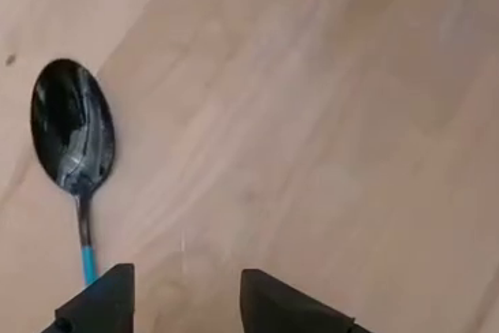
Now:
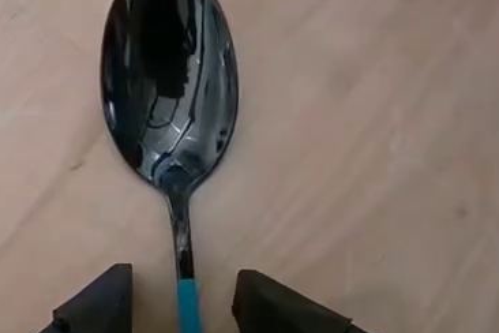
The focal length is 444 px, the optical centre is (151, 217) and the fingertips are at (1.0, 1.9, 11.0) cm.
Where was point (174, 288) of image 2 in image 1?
[80, 258]
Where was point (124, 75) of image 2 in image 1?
[43, 134]
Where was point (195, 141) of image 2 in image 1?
[86, 167]
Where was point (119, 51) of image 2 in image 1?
[39, 123]
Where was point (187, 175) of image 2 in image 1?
[87, 185]
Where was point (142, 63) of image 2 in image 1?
[53, 129]
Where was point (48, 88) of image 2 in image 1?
out of view
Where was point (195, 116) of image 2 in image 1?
[86, 152]
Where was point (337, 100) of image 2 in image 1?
[181, 129]
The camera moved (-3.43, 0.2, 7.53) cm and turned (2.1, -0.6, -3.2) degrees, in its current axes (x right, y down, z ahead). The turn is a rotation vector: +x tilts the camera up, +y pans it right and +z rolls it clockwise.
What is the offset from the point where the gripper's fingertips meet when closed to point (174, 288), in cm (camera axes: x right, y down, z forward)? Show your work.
In image 1: (80, 258)
Lens distortion: small
Without the rotation = (80, 258) rotated by (-2.1, 0.6, 3.2) degrees = (82, 270)
Parallax in x = 82 - 174 = -92 px
Pixels from centre = 82 - 151 = -69 px
Depth = (focal length · move right - pixels from centre · move ahead) / parallax = (444 · (-3.43) - (-69) · 7.53) / (-92) = (-1522.92 - (-519.57)) / (-92) = -1003.35 / (-92) = 10.9 cm
Right of the camera = (x - centre x) · depth / focal length = (174 - 151) · 10.9 / 444 = 0.6 cm
Down from the camera = (y - centre y) · depth / focal length = (288 - 217) · 10.9 / 444 = 1.7 cm
From the fingertips = (right, down, depth) - fingertips = (0.6, 1.7, 10.9) - (1.0, 1.9, 11.0) = (-0.4, -0.2, -0.1) cm
Between the fingers? yes
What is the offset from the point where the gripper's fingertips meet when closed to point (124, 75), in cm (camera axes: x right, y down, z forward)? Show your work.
In image 1: (43, 134)
Lens distortion: small
Without the rotation = (43, 134) rotated by (-2.1, 0.6, 3.2) degrees = (53, 145)
Parallax in x = 53 - 124 = -71 px
Pixels from centre = 53 - 151 = -98 px
Depth = (focal length · move right - pixels from centre · move ahead) / parallax = (444 · (-3.43) - (-98) · 7.53) / (-71) = (-1522.92 - (-737.94)) / (-71) = -784.98 / (-71) = 11.1 cm
Right of the camera = (x - centre x) · depth / focal length = (124 - 151) · 11.1 / 444 = -0.7 cm
Down from the camera = (y - centre y) · depth / focal length = (75 - 217) · 11.1 / 444 = -3.6 cm
From the fingertips = (right, down, depth) - fingertips = (-0.7, -3.6, 11.1) - (1.0, 1.9, 11.0) = (-1.7, -5.5, 0.1) cm
Between the fingers? no
